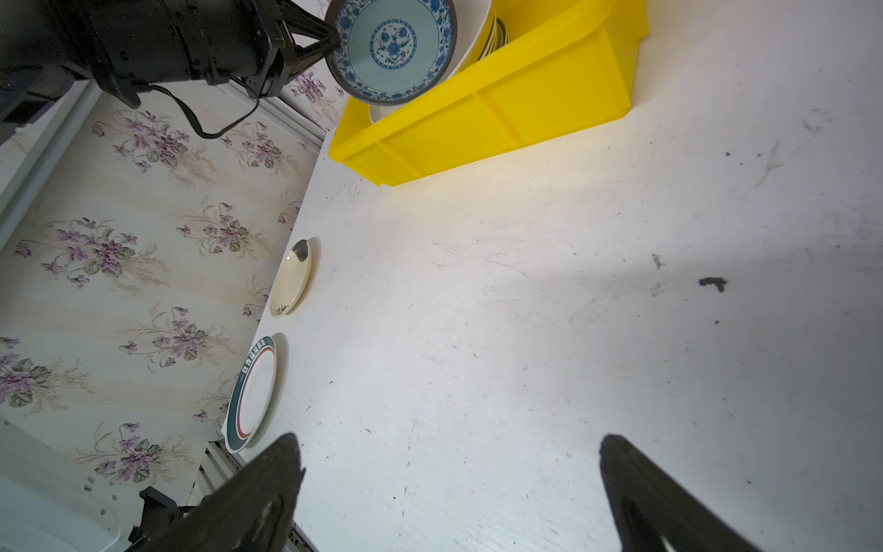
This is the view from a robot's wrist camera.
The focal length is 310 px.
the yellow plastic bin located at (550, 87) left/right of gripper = right
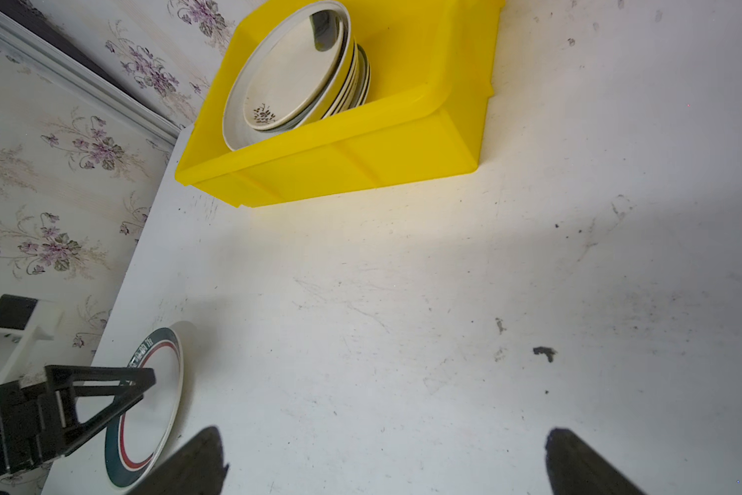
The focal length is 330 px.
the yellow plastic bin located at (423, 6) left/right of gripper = right
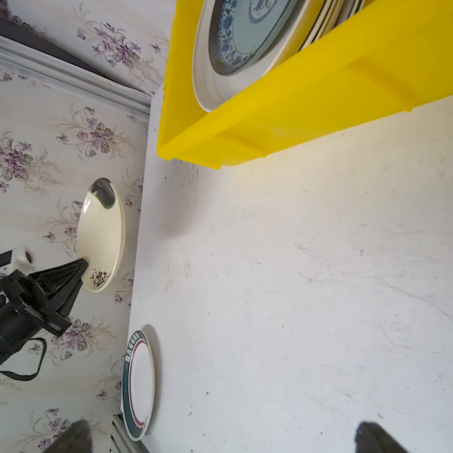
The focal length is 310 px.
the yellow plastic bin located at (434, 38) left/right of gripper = right
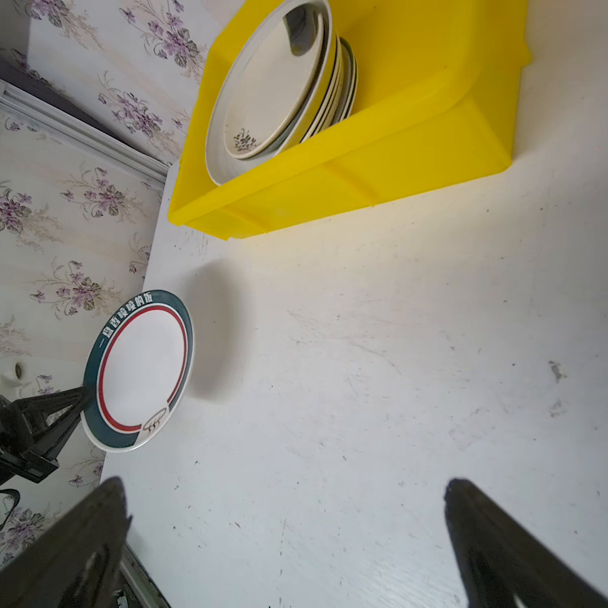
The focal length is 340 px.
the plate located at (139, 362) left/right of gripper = left
